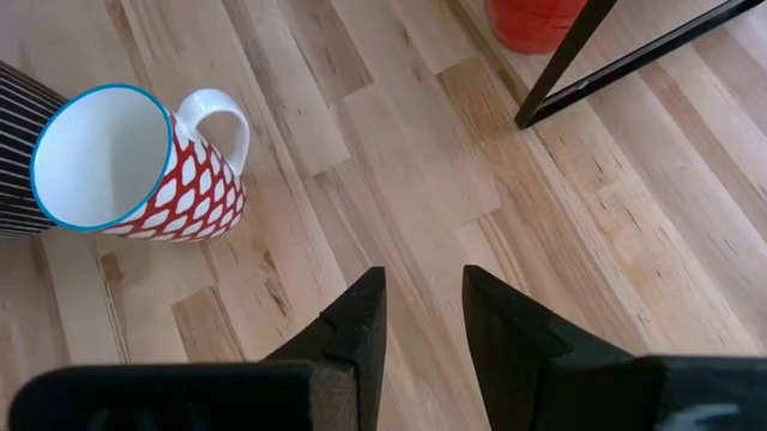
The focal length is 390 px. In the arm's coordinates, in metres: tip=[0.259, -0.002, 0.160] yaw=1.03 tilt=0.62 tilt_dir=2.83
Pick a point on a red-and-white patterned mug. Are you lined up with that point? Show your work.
Red-and-white patterned mug: pixel (132, 177)
Spot straight below the gripper: (445, 300)
Gap right in the image ≈ -0.195 m
Gap up in the image ≈ 0.074 m
Image right, in the arm's axes = (cos(yaw), sin(yaw)) = (cos(1.03), sin(1.03)) = (0.515, 0.857)
Image up, in the arm's axes = (-sin(yaw), cos(yaw)) = (-0.857, 0.515)
Move = gap right * image right + gap up * image up = -0.195 * (0.515, 0.857) + 0.074 * (-0.857, 0.515) = (-0.164, -0.129) m
New position = tip + move = (0.259, -0.002) + (-0.164, -0.129) = (0.095, -0.131) m
Distance to move = sqrt((-0.164)^2 + (-0.129)^2) = 0.209 m
Lined up (within 0.02 m)? 0.209 >= 0.02, so no
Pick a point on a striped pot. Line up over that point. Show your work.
Striped pot: pixel (30, 102)
Spot straight below the gripper: (445, 300)
Gap right in the image ≈ -0.293 m
Gap up in the image ≈ 0.138 m
Image right, in the arm's axes = (cos(yaw), sin(yaw)) = (cos(1.03), sin(1.03)) = (0.515, 0.857)
Image up, in the arm's axes = (-sin(yaw), cos(yaw)) = (-0.857, 0.515)
Move = gap right * image right + gap up * image up = -0.293 * (0.515, 0.857) + 0.138 * (-0.857, 0.515) = (-0.269, -0.180) m
New position = tip + move = (0.259, -0.002) + (-0.269, -0.180) = (-0.010, -0.182) m
Distance to move = sqrt((-0.269)^2 + (-0.180)^2) = 0.324 m
Lined up before moving (within 0.02 m)? 0.324 >= 0.02, so no
